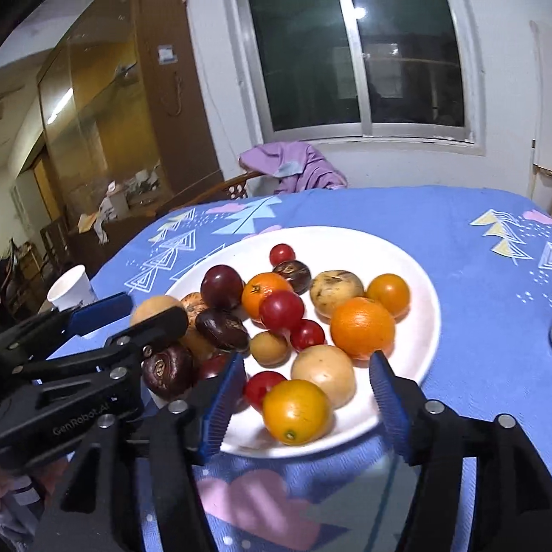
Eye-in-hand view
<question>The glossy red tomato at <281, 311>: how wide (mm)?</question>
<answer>About 31 millimetres.</answer>
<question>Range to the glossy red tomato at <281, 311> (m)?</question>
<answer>About 0.181 metres.</answer>
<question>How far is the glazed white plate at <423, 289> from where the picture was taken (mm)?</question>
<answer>About 203 millimetres.</answer>
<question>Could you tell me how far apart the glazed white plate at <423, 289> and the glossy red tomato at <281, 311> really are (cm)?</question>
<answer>About 11.7 centimetres.</answer>
